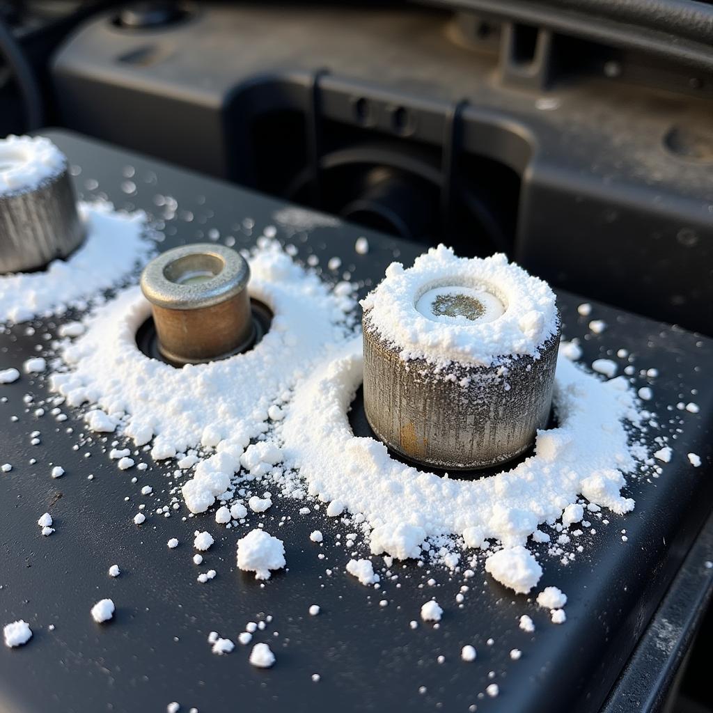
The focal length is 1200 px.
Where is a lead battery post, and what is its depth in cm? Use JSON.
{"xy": [458, 359], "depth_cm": 11.3}
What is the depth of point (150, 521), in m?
0.118
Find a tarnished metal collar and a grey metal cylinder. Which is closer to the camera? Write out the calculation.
Tarnished metal collar: at (196, 277), depth: about 13.5 cm
Grey metal cylinder: at (457, 404), depth: about 11.4 cm
Depths: 11.4 < 13.5
Closer: grey metal cylinder
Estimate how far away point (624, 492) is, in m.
0.119
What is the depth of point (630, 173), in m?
0.148
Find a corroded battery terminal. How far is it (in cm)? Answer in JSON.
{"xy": [200, 303], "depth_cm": 12.7}
